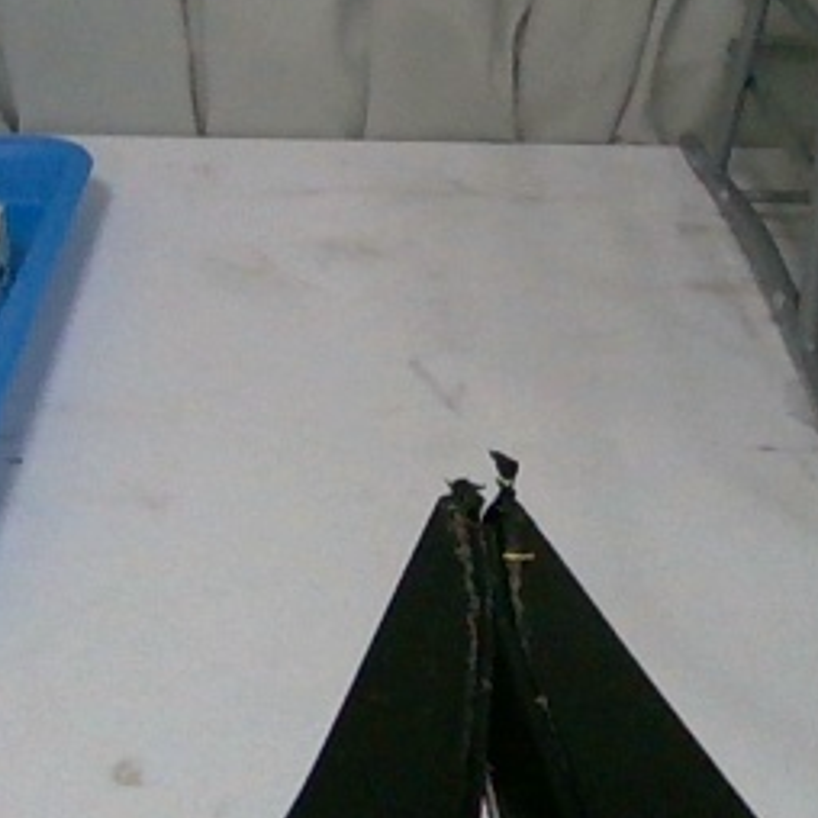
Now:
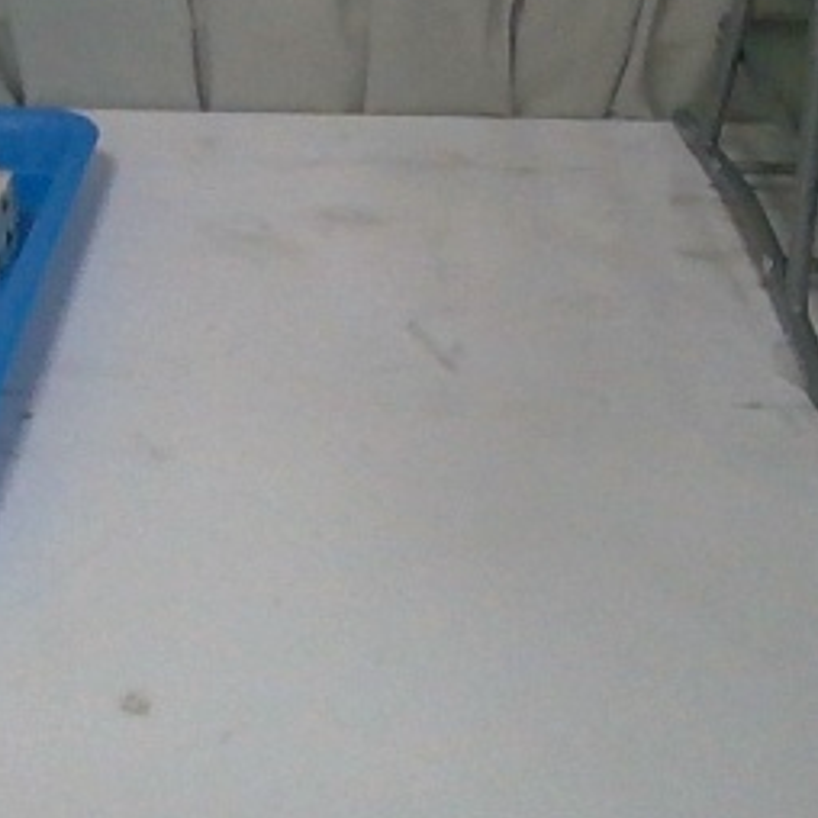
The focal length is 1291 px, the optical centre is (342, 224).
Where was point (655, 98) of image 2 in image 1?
[661, 123]
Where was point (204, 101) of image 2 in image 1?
[202, 127]
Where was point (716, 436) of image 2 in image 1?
[729, 481]
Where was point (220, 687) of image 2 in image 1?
[217, 755]
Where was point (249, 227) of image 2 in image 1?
[247, 259]
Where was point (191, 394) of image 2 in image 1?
[188, 438]
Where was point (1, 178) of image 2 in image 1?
out of view
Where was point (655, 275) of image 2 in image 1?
[664, 309]
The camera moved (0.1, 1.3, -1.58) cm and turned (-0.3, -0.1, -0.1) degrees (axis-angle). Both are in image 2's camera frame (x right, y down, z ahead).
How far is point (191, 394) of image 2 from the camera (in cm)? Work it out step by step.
Match in image 1: (188, 438)
Lens distortion: small
Corrected for the turn = (188, 438) rotated by (0.3, 0.1, 0.1) degrees = (190, 431)
Parallax in y = 431 - 394 = 37 px
Pixels from centre = 431 - 224 = 207 px
Depth = (focal length × move down - pixels from centre × move ahead) / parallax = (1291 × 1.3 - 207 × (-1.58)) / 37 = (1678.3 - (-327.06)) / 37 = 2005.36 / 37 = 54.2 cm
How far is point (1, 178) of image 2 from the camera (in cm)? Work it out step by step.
Match in image 1: out of view, so can't triangulate
Estimated depth ≈ 60.5 cm
